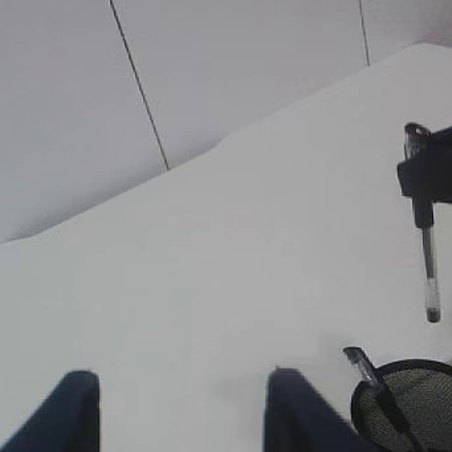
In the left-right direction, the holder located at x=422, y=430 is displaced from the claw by 17cm to the right.
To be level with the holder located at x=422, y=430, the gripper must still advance 28cm.
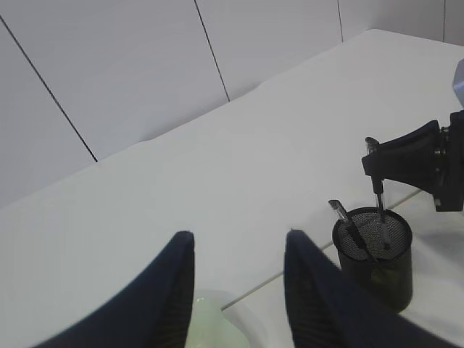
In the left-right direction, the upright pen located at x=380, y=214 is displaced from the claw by 17cm to the right.
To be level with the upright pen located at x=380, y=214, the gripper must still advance 27cm.
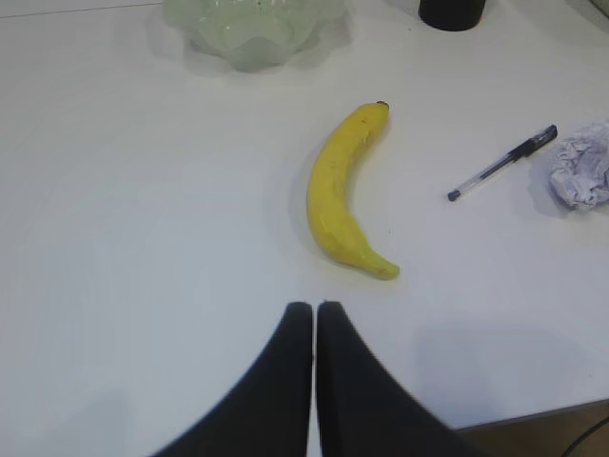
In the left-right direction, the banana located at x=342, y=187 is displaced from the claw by 3cm to the right.
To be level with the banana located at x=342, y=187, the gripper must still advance 28cm.
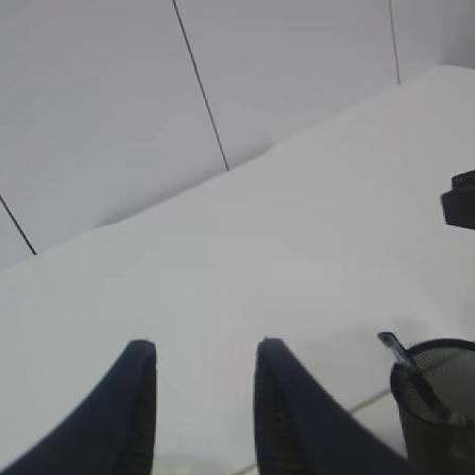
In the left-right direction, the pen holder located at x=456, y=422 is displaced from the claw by 19cm to the right.
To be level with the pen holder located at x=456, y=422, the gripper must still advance 22cm.
